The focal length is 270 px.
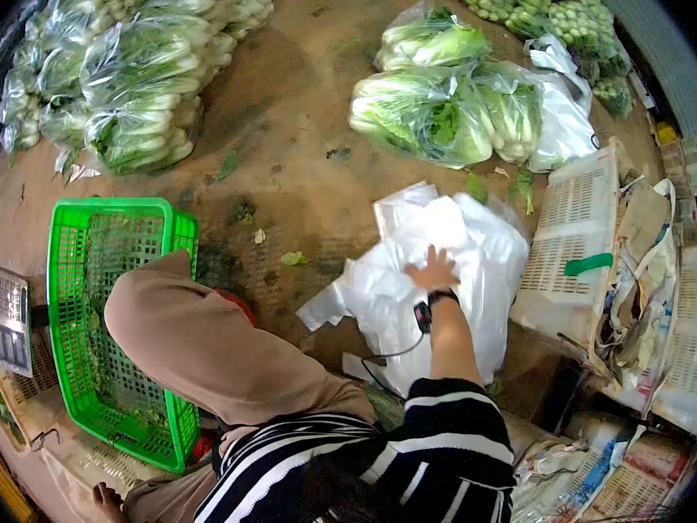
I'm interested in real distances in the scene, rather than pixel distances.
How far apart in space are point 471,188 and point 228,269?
707 millimetres

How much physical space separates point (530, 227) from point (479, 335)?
0.421 m

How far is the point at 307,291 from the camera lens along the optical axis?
2.143 ft

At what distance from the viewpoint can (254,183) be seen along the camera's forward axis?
0.625 meters

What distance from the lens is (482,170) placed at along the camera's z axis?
72.2 cm

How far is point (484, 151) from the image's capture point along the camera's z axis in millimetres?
564

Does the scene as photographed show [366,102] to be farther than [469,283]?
No

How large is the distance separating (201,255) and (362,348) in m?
0.469

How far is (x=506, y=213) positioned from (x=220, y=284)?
2.813ft

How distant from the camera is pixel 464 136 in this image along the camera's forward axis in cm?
50.3

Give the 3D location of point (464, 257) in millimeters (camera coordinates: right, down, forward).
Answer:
(307, -10, 664)

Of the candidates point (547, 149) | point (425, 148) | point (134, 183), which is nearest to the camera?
point (425, 148)

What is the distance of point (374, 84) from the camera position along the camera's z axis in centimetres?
52.7

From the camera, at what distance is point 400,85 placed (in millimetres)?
497

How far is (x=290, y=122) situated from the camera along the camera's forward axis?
0.644m

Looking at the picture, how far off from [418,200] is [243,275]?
1.562 ft

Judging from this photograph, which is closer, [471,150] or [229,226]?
[471,150]

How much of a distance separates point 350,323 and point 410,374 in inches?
7.83

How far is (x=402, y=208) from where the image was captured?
2.148ft

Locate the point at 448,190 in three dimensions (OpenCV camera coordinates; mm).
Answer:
(280, -198, 695)

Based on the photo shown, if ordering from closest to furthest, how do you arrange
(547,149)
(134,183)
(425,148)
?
(425,148), (134,183), (547,149)

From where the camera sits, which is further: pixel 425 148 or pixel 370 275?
pixel 370 275

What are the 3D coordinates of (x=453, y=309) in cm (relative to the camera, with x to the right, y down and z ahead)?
(19.5, 8.8, 46.5)
